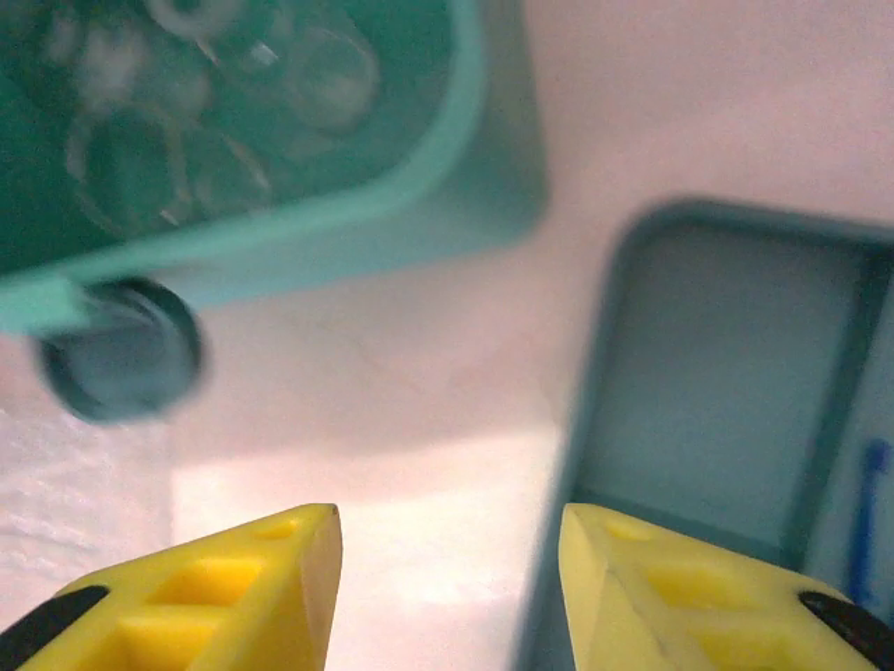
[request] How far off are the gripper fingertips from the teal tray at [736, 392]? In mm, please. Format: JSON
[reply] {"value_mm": 137}
